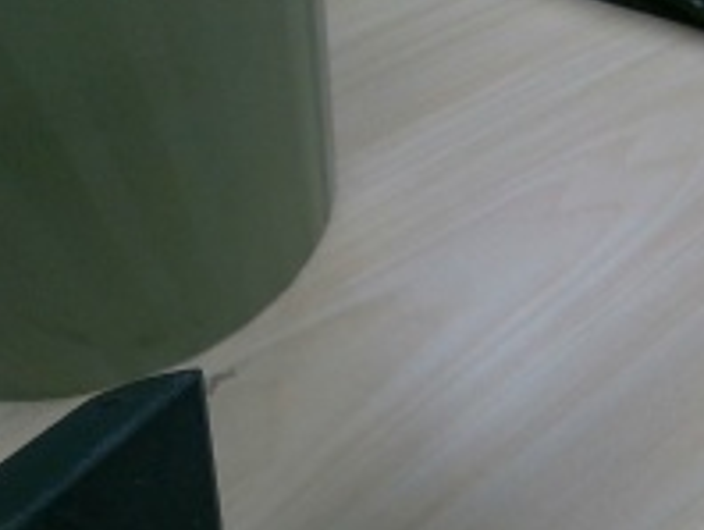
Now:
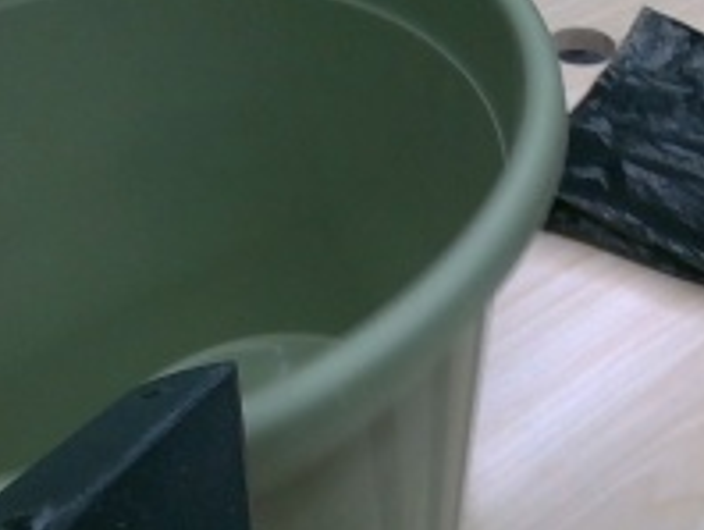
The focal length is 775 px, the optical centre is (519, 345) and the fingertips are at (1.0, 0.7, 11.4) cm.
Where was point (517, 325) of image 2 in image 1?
[407, 43]
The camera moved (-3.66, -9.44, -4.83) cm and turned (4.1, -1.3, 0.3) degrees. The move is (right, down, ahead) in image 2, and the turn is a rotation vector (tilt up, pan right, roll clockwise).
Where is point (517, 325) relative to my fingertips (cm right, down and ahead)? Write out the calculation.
Match in image 1: (407, 43)
Lens distortion: small
Corrected for the turn = (407, 43) rotated by (-4.1, 1.3, -0.3) degrees = (426, 107)
Shift in y = 107 − 325 = -218 px
Pixels from centre = 107 − 345 = -238 px
Depth = (focal length × move down − pixels from centre × move ahead) / shift = (775 × (-9.44) − (-238) × (-4.83)) / (-218) = (-7316 − 1149.54) / (-218) = -8465.54 / (-218) = 38.8 cm
Right of the camera = (x − centre x) × depth / focal length = (517 − 519) × 38.8 / 775 = -0.1 cm
Down from the camera = (y − centre y) × depth / focal length = (325 − 345) × 38.8 / 775 = -1.0 cm
From the fingertips = (right, down, depth) − fingertips = (-0.1, -1.0, 38.8) − (1.0, 0.7, 11.4) = (-1.1, -1.7, 27.4) cm
Between the fingers? no
